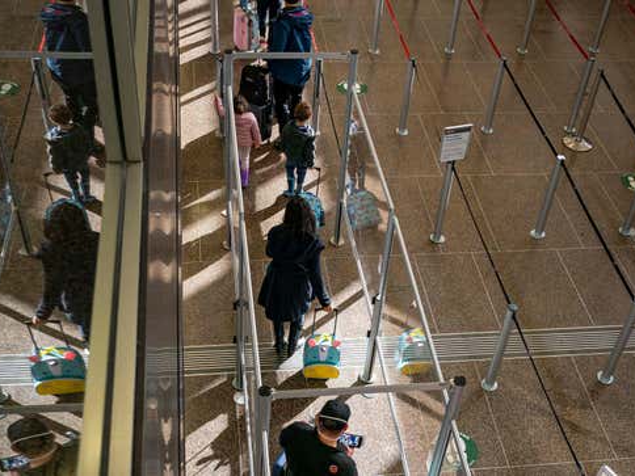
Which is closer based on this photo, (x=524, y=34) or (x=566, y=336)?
(x=566, y=336)

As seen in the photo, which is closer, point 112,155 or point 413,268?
point 112,155

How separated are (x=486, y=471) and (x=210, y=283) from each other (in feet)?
8.37

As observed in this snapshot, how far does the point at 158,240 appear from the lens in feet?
8.89

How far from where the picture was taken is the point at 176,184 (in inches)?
192

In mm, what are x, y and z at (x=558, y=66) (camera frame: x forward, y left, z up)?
(9591, -2888, 2061)

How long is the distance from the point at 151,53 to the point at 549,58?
7.41 m

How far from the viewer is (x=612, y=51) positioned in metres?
9.94

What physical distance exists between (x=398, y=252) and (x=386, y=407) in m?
1.16

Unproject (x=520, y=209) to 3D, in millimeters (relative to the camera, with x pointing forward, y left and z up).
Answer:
(7459, -1891, 269)

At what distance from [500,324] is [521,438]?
3.57ft

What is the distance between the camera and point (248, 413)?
16.8 ft

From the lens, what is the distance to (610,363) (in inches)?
231

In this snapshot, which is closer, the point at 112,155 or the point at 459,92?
the point at 112,155

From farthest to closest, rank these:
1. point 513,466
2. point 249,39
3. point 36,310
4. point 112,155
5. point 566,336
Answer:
point 249,39 > point 566,336 > point 513,466 > point 112,155 > point 36,310

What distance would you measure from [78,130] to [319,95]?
223 inches

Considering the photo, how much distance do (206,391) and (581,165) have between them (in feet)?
15.1

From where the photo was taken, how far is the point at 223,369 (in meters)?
5.77

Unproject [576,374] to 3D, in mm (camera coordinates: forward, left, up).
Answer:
(6018, -1950, -1027)

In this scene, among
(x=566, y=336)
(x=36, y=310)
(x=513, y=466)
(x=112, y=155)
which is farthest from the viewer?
(x=566, y=336)

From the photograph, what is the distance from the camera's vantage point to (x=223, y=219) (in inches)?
275

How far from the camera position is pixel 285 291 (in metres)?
5.48

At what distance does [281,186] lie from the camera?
7418 mm
